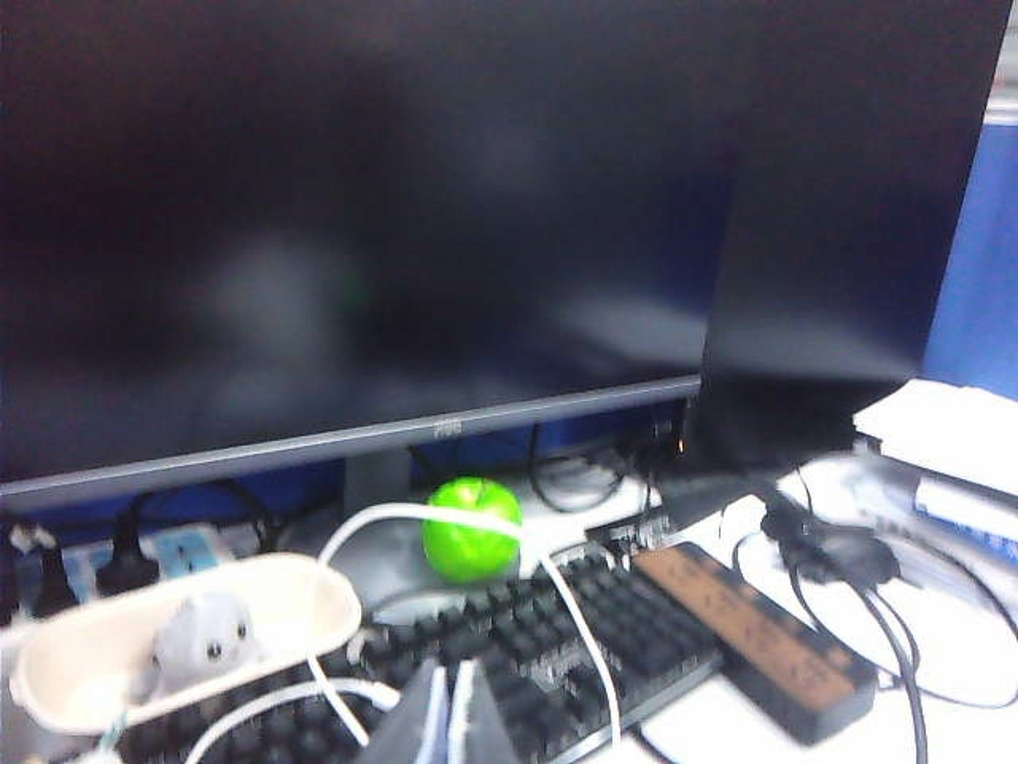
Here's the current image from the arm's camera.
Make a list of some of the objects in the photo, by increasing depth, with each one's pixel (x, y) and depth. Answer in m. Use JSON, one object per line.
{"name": "white cable", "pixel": [384, 697], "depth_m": 0.411}
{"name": "black computer monitor", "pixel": [239, 237], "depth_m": 0.419}
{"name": "beige oval tray", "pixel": [73, 674], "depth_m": 0.431}
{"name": "gray plush toy", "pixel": [210, 635], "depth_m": 0.433}
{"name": "black power plug", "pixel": [54, 596], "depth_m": 0.461}
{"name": "black keyboard", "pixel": [544, 683], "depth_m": 0.467}
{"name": "black power plug", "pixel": [128, 569], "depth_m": 0.482}
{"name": "black brown power strip", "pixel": [800, 677], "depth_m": 0.487}
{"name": "green apple", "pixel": [458, 553], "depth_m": 0.547}
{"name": "black power plug", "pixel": [821, 551], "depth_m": 0.654}
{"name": "white paper stack", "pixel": [969, 433], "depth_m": 0.729}

